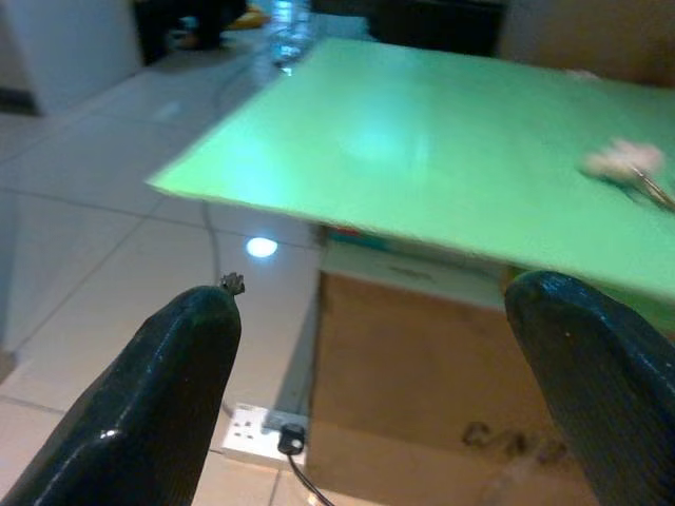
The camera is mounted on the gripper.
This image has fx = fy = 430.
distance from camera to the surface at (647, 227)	10.9 in.
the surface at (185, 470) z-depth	2.8 in.
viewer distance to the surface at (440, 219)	9.8 in.
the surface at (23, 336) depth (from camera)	30.7 in.
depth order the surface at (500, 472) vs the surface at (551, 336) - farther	The surface at (500, 472).
